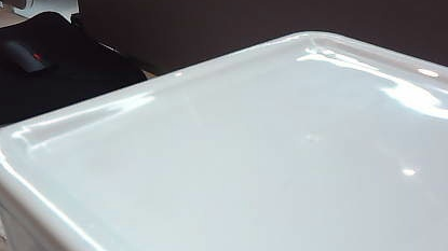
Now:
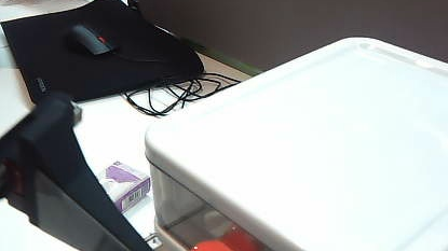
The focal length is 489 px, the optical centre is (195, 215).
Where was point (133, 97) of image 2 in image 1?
hidden
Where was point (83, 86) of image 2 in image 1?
[12, 107]
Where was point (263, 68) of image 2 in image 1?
hidden
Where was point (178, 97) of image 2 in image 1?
hidden
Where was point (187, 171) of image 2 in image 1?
[26, 208]
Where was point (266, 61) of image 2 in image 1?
hidden
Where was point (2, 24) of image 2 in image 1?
out of view
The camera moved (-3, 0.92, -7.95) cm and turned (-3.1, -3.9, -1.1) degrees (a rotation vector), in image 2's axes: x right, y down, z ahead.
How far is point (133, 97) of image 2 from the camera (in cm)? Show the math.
Match in image 1: hidden, so can't triangulate
Depth by eye: about 77.8 cm
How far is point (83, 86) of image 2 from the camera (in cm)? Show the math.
Match in image 1: (12, 107)
Lens distortion: small
With the camera's turn undone = (12, 107) rotated by (3.1, 3.9, 1.1) degrees = (49, 79)
Disparity in x = 49 - 83 = -34 px
Pixels from centre = 49 - 195 = -146 px
Depth = (focal length * move right - pixels from centre * move ahead) / disparity = (489 * (-3) - (-146) * (-7.95)) / (-34) = (-1467 - 1160.7) / (-34) = -2627.7 / (-34) = 77.3 cm
